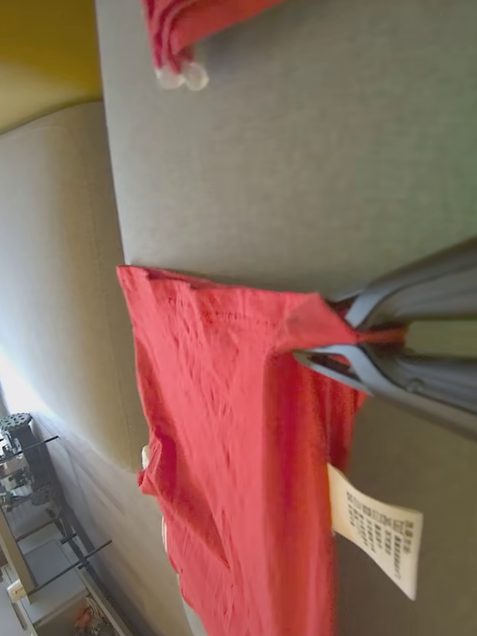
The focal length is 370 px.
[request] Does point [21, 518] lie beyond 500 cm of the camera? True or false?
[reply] false
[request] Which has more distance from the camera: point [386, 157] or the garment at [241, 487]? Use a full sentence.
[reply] Looking at the garment at [241, 487] and point [386, 157], the one further back is the garment at [241, 487].
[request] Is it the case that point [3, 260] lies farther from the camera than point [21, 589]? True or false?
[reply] false
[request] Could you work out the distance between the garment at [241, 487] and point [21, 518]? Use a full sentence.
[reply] The garment at [241, 487] and point [21, 518] are 323.0 cm apart.
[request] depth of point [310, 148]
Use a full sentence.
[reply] The camera is separated from point [310, 148] by 17.5 cm.
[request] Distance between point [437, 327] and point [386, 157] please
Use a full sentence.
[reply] The 3D distance between point [437, 327] and point [386, 157] comes to 7.3 cm.
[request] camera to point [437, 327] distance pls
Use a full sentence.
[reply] Looking through the camera, point [437, 327] is about 15.7 cm away.
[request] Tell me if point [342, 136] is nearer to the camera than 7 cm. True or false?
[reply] false
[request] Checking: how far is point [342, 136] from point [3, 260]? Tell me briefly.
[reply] Straight-line distance, point [342, 136] to point [3, 260]: 71.3 cm.
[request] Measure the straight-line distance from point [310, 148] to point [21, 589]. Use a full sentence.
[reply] Measured in 3D, the distance from point [310, 148] to point [21, 589] is 259.9 cm.
